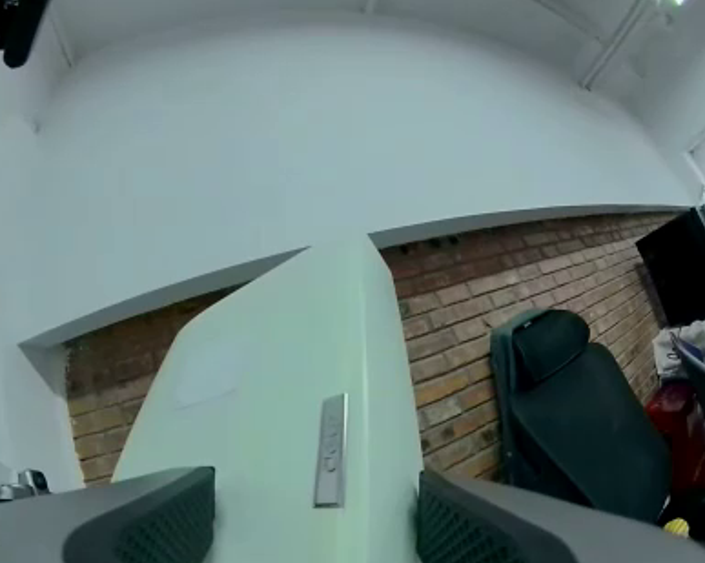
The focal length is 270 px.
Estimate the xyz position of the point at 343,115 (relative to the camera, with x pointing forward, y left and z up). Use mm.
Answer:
(851, 18, 535)

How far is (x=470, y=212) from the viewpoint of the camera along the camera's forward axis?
776 millimetres

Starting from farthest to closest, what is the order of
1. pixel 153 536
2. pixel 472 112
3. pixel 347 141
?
1. pixel 472 112
2. pixel 347 141
3. pixel 153 536

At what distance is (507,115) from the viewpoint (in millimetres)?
1135

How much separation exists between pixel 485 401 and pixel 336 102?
1029 millimetres

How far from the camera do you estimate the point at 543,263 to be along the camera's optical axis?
97.1 centimetres

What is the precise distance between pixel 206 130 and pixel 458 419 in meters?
1.081

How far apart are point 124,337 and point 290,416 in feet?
2.458

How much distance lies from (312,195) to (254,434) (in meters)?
0.651

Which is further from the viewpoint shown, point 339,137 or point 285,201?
point 339,137

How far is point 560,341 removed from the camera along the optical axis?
67.1cm

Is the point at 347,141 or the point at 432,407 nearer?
the point at 432,407

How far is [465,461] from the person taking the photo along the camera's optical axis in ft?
1.982

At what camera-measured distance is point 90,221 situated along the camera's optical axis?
52.9 centimetres

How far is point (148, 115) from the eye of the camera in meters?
0.722

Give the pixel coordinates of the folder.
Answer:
[274,480]

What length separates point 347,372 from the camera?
9.4cm

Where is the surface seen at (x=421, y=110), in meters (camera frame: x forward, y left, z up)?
(0.964, -0.261, 0.629)
